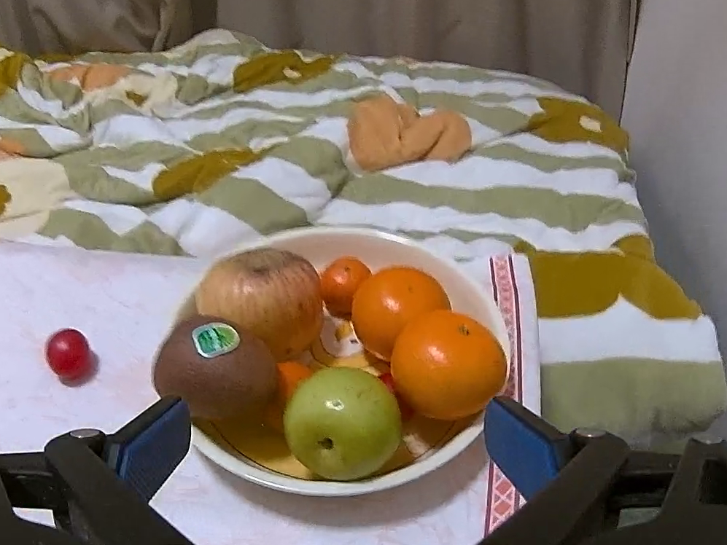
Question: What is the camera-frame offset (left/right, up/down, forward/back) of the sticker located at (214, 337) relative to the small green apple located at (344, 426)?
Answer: left 61mm, up 36mm and forward 21mm

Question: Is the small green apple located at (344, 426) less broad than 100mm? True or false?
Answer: true

